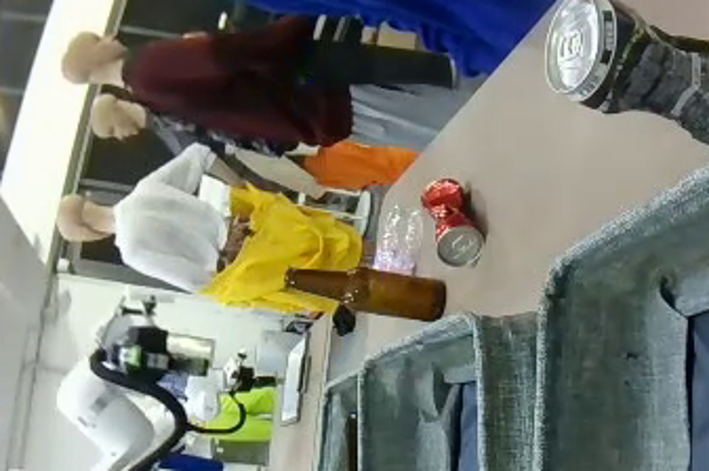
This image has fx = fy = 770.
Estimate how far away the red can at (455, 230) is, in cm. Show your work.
Real size ≈ 10.4 cm
Edges: (439, 179), (466, 265)
Apparent size = √((466 - 439)² + (265 - 179)²) = 90 px
Distance = focal length · real size / apparent size = 770 · 10.4 / 90 = 89.0 cm
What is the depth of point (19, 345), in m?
4.90
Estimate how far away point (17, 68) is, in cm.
461.8
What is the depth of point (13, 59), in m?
4.56
